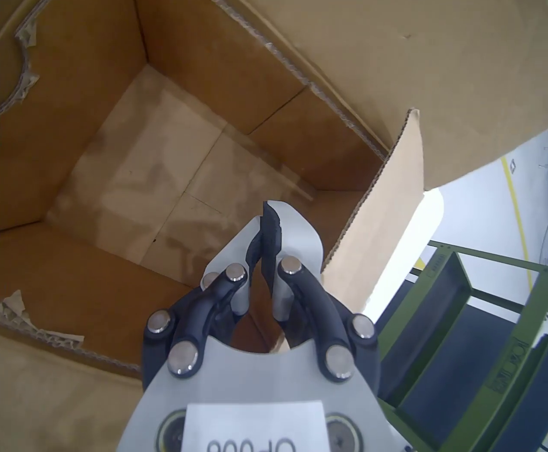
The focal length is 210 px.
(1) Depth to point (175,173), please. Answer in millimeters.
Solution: Roughly 257 mm from the viewpoint.
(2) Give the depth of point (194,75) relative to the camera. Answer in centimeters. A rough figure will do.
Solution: I'd estimate 21 cm.
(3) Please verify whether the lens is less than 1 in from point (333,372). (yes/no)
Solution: No
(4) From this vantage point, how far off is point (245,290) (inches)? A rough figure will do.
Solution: It's 3 in away.
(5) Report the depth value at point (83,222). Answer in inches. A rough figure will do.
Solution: Roughly 9 in.
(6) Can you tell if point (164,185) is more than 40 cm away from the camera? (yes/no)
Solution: No
